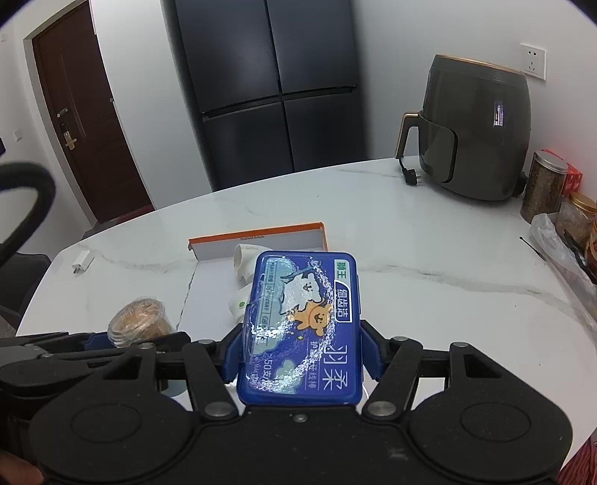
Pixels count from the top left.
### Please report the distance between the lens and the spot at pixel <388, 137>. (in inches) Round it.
That's 49 inches.

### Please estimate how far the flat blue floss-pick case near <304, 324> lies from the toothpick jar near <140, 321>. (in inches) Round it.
That's roughly 5 inches.

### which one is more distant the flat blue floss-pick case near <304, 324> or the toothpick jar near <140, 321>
The toothpick jar is further.

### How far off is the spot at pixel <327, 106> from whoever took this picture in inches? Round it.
50 inches from the camera.

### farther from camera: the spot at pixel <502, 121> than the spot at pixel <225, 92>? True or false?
False.

